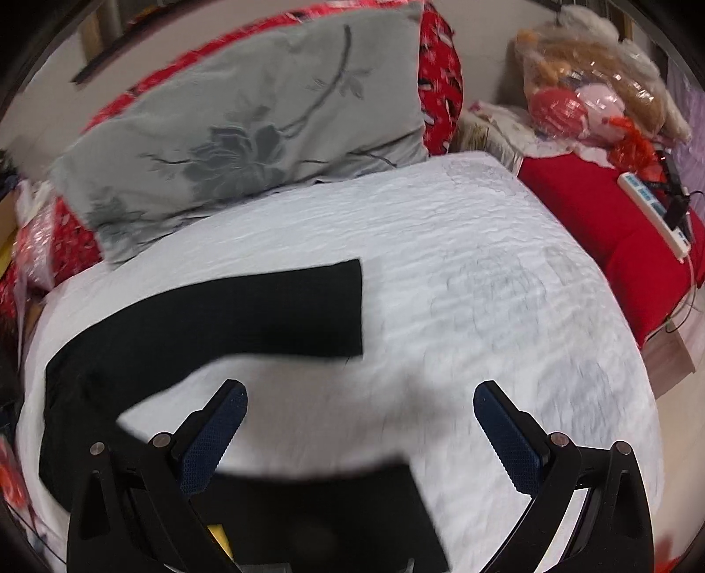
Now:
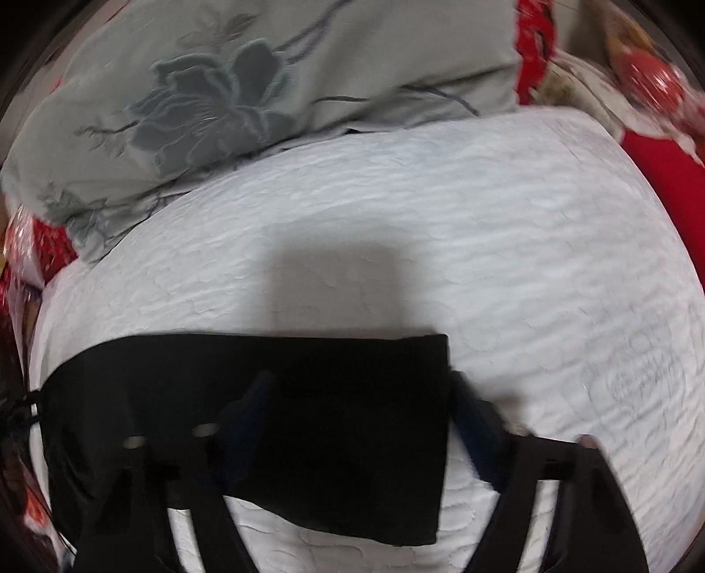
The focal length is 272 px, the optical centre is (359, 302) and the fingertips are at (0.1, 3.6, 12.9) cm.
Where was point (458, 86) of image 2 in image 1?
[381, 150]
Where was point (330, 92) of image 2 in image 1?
[307, 157]
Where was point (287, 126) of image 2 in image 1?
[280, 177]
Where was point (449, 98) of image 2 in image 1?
[376, 158]
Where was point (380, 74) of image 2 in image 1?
[335, 146]
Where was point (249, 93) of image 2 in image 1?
[262, 154]
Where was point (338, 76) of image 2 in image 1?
[311, 148]
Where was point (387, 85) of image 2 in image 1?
[339, 152]
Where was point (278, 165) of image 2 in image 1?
[273, 201]
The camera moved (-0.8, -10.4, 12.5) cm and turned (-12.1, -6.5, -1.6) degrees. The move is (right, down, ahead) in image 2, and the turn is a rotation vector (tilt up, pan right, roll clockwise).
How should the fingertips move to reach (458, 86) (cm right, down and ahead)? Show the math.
In image 1: (381, 150)
Lens distortion: too large to triangulate
Depth by eye: about 16.5 cm
Right of the camera: about 8.5 cm
Down from the camera: about -18.4 cm
From the fingertips = (right, down, depth) - fingertips = (8.5, -18.4, 16.5) - (0.1, 3.6, 12.9) = (8.4, -22.0, 3.6) cm
Would closing now pinch that exact spot? no
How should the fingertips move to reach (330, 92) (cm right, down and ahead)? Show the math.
In image 1: (307, 157)
Lens distortion: too large to triangulate
Depth by eye: about 16.7 cm
Right of the camera: about -2.2 cm
Down from the camera: about -16.6 cm
From the fingertips = (right, down, depth) - fingertips = (-2.2, -16.6, 16.7) - (0.1, 3.6, 12.9) = (-2.3, -20.2, 3.8) cm
Would closing now pinch that exact spot? no
